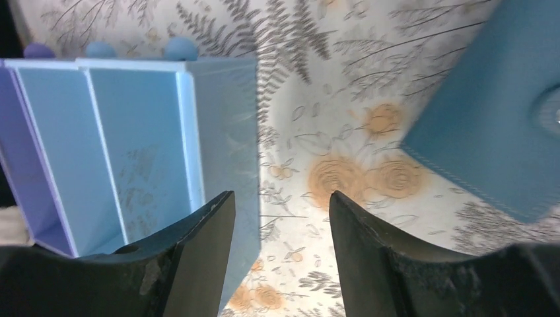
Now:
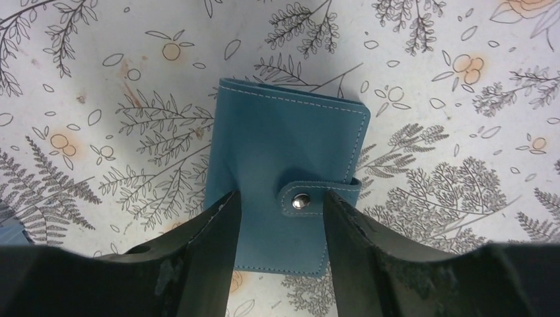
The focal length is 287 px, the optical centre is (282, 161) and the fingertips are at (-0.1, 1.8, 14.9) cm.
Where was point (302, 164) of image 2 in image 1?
out of view
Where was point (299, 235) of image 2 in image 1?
[543, 156]
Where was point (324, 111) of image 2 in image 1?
out of view
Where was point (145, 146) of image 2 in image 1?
[401, 10]
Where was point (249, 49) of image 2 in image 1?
out of view
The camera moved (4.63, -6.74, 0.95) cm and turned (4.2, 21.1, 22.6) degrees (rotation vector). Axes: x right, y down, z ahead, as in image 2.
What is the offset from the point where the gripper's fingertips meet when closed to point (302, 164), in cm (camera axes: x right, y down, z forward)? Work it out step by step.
Match in image 1: out of view, so can't triangulate
Depth by eye ~ 14.2 cm
Right of the camera = (x - centre x) * depth / focal length = (302 - 282) * 14.2 / 287 = 1.0 cm
Down from the camera = (y - centre y) * depth / focal length = (164 - 161) * 14.2 / 287 = 0.1 cm
From the fingertips = (right, down, depth) - fingertips = (1.0, 0.1, 14.2) - (-0.1, 1.8, 14.9) = (1.1, -1.7, -0.7) cm
If I closed now, would that point be between the fingertips? maybe
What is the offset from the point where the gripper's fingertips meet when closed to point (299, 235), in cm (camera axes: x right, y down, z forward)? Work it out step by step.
Match in image 1: (543, 156)
Lens distortion: small
With the camera's turn undone = (543, 156) rotated by (-4.2, -21.1, -22.6) degrees = (381, 114)
Shift in y = 114 - 235 = -121 px
Pixels from centre = 114 - 161 = -47 px
Depth = (focal length * move down - pixels from centre * move ahead) / shift = (287 * (-6.74) - (-47) * 0.95) / (-121) = (-1934.38 - (-44.65)) / (-121) = -1889.73 / (-121) = 15.6 cm
Right of the camera = (x - centre x) * depth / focal length = (299 - 282) * 15.6 / 287 = 0.9 cm
Down from the camera = (y - centre y) * depth / focal length = (235 - 161) * 15.6 / 287 = 4.0 cm
From the fingertips = (right, down, depth) - fingertips = (0.9, 4.0, 15.6) - (-0.1, 1.8, 14.9) = (1.0, 2.2, 0.7) cm
If I closed now, would that point be between the fingertips? no
